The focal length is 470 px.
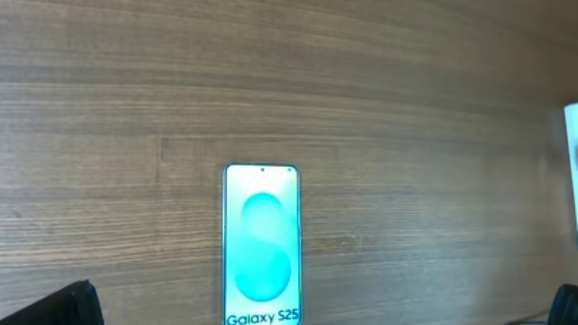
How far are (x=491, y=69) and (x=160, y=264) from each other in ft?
1.46

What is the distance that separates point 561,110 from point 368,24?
1.034 feet

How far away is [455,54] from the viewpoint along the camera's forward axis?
540mm

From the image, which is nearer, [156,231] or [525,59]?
[156,231]

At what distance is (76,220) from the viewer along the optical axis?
37.1 centimetres

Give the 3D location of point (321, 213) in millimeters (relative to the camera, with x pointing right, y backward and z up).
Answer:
(33, -447, -48)

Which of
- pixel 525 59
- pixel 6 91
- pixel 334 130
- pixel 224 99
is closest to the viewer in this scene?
pixel 6 91

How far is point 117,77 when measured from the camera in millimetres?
395

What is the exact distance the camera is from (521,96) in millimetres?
574

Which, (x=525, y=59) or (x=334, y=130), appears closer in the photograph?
(x=334, y=130)

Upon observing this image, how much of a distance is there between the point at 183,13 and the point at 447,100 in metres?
0.30

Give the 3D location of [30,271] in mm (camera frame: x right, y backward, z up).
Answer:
(-186, -355, -79)

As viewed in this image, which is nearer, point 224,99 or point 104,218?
point 104,218

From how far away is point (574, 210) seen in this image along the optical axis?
0.58m

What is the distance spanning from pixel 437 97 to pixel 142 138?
32.3cm

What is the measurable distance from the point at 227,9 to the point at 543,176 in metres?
0.44

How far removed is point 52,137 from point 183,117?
100 mm

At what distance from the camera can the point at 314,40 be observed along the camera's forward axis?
1.543ft

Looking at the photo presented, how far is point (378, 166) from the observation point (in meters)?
0.48

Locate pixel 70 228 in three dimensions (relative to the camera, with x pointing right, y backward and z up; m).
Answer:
(-0.164, -0.368, -0.050)

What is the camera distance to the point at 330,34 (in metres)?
0.48

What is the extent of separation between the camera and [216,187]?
41.3 cm

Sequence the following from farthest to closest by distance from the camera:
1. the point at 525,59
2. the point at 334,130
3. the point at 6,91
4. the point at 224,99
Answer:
the point at 525,59, the point at 334,130, the point at 224,99, the point at 6,91
